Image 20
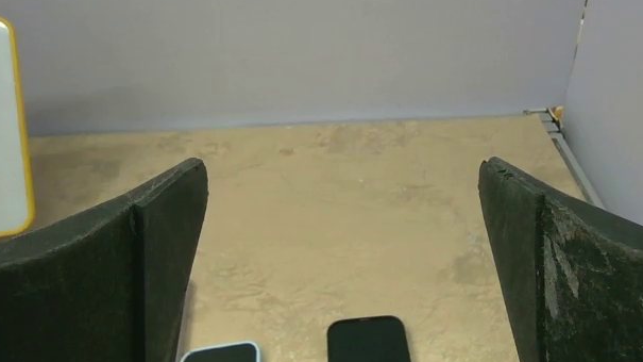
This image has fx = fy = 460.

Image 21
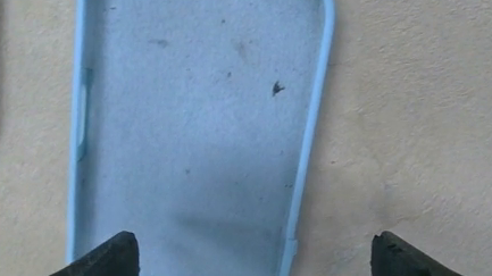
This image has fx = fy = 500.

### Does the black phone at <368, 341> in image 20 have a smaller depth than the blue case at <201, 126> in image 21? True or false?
false

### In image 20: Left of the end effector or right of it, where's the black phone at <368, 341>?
right

